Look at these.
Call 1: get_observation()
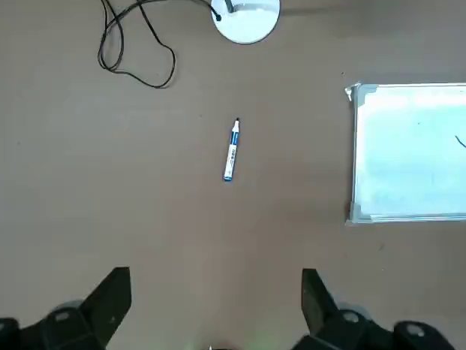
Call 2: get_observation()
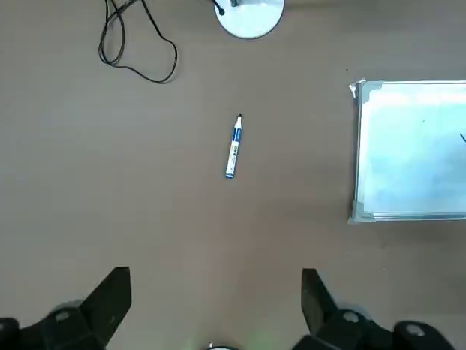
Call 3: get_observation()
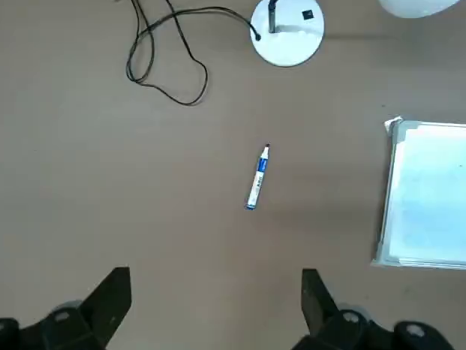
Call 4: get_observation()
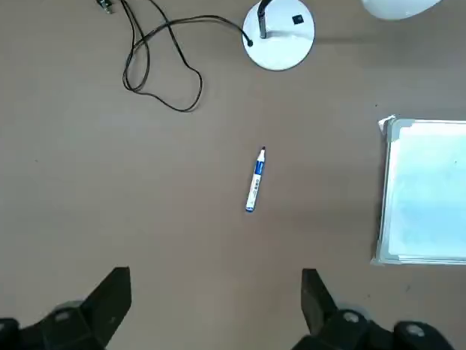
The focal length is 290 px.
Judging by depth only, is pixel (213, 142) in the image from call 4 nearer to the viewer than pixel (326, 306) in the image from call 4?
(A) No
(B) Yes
A
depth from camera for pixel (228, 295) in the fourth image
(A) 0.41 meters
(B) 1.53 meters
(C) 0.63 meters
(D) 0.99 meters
C
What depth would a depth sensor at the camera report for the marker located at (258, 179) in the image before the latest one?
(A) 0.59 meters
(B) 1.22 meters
A
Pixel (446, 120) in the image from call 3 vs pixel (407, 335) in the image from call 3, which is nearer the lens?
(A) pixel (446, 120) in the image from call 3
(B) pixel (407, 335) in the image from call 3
B
